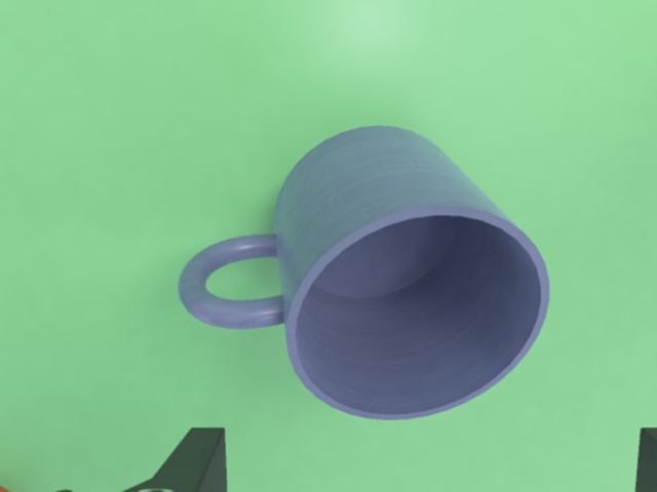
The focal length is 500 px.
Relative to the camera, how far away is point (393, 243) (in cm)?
23.2

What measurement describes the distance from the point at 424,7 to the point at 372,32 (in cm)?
2.1

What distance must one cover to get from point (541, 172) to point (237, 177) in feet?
0.450

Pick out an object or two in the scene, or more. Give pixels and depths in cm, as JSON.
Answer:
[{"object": "mug", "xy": [391, 288], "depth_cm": 24.5}]

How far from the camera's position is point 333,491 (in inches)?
12.91

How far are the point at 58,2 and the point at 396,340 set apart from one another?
18.0cm

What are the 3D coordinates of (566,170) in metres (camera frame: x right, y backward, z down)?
(0.109, -0.230, -0.035)

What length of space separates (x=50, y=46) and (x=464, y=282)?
0.602 ft

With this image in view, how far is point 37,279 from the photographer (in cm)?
21.9

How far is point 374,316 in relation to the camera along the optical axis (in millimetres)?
233

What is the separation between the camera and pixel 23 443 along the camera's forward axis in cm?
26.7

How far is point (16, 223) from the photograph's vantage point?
0.205m

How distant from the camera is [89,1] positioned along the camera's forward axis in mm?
170

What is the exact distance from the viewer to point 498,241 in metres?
0.190

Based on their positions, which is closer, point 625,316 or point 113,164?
point 113,164

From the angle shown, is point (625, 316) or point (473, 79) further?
point (625, 316)

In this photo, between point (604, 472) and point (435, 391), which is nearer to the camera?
point (435, 391)

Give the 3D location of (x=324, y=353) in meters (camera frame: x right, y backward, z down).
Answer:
(-0.001, -0.195, 0.042)
